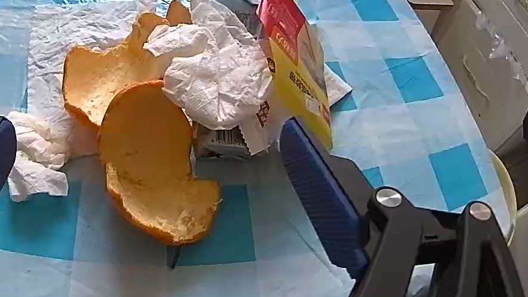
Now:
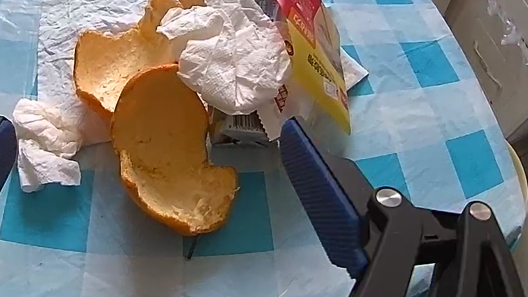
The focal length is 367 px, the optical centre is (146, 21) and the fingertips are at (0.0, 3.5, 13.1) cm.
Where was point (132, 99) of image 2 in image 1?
[118, 113]
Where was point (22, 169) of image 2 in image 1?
[12, 179]
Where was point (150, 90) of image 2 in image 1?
[136, 104]
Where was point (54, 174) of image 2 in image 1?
[42, 185]
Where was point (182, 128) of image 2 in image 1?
[167, 142]
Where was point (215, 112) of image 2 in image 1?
[199, 127]
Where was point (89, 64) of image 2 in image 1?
[78, 79]
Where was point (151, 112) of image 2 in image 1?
[137, 126]
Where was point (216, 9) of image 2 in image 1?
[201, 27]
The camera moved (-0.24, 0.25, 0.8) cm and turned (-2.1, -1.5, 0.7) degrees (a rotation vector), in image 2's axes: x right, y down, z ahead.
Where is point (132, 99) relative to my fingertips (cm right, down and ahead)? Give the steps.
Match in image 1: (118, 113)
Lens distortion: small
With the camera's turn undone = (118, 113) rotated by (2.1, 1.5, -0.7) degrees = (129, 99)
Shift in x = 129 − 132 = -3 px, too small to triangulate
Depth by eye ≈ 21.4 cm
Right of the camera = (x − centre x) × depth ÷ focal length = (132 − 146) × 21.4 ÷ 367 = -0.8 cm
Down from the camera = (y − centre y) × depth ÷ focal length = (99 − 21) × 21.4 ÷ 367 = 4.5 cm
Offset = (right, down, depth) − fingertips = (-0.8, 4.5, 21.4) − (0.0, 3.5, 13.1) = (-0.8, 1.0, 8.3) cm
Would closing now pinch that exact spot? no
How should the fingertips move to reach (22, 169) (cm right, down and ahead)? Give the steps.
Match in image 1: (12, 179)
Lens distortion: too large to triangulate
Depth by eye ≈ 20.6 cm
Right of the camera ≈ -7.7 cm
Down from the camera ≈ 9.3 cm
Offset = (right, down, depth) − fingertips = (-7.7, 9.3, 20.6) − (0.0, 3.5, 13.1) = (-7.7, 5.8, 7.5) cm
Would closing now pinch that exact spot? no
